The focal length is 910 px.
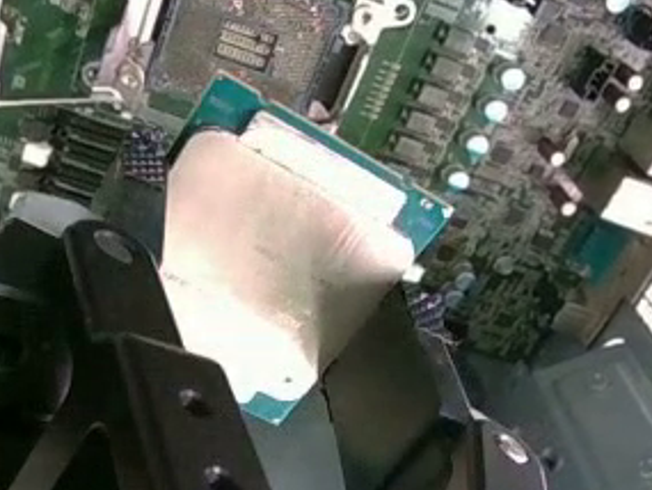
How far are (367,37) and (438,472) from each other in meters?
0.225

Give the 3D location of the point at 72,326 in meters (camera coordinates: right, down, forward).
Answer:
(-0.028, 0.009, 0.096)

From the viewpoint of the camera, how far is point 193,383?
87mm

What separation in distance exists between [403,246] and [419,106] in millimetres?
196

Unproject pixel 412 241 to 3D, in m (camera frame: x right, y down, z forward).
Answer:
(0.014, 0.000, 0.161)

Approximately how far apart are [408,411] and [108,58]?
0.215 metres

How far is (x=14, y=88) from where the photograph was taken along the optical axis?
32.1 centimetres

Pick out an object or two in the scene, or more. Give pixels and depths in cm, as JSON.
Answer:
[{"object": "motherboard socket", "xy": [255, 17], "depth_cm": 31.8}, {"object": "cpu", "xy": [273, 259], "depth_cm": 14.8}]

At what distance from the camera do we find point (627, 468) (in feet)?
0.959

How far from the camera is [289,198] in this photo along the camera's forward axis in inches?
5.82

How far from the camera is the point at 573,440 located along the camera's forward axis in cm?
31.5

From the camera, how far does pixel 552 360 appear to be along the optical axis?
0.364 meters

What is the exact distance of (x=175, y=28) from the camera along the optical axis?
31.6 centimetres

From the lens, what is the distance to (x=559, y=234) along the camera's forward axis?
1.225 ft

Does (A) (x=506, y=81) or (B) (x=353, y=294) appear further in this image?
(A) (x=506, y=81)

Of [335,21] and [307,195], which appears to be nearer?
[307,195]

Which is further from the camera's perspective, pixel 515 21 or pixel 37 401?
pixel 515 21

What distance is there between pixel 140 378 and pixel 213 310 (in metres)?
0.063
